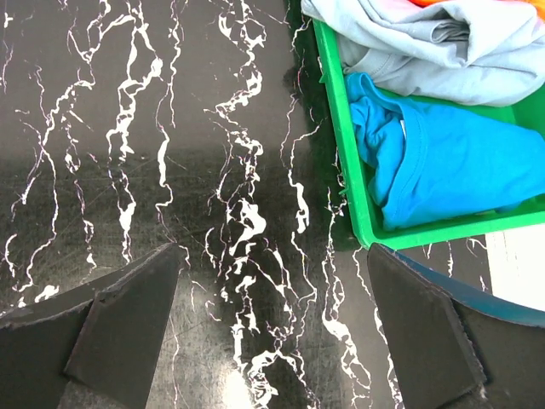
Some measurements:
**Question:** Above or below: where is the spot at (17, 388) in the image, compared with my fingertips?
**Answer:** Below.

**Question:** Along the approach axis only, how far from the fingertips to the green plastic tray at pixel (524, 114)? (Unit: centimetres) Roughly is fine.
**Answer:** 24 centimetres.

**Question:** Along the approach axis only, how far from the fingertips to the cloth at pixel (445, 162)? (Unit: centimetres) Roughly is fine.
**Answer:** 16 centimetres.

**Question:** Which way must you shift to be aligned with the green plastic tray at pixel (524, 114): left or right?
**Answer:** Right.

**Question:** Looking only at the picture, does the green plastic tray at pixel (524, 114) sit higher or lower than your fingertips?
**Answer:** Higher.

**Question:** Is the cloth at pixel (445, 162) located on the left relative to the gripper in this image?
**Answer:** No.

